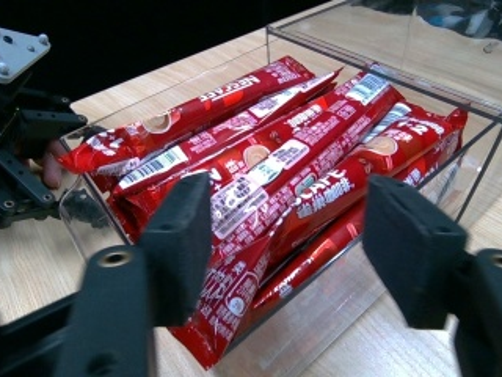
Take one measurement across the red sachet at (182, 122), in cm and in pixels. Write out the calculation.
Real span ≈ 14.5 cm
Edge pixels: (69, 169), (309, 70)
Span in pixels = √((309 − 69)² + (169 − 70)²) = 260 px
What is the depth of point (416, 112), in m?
0.170
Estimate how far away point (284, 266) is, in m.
0.115
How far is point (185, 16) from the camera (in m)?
1.049
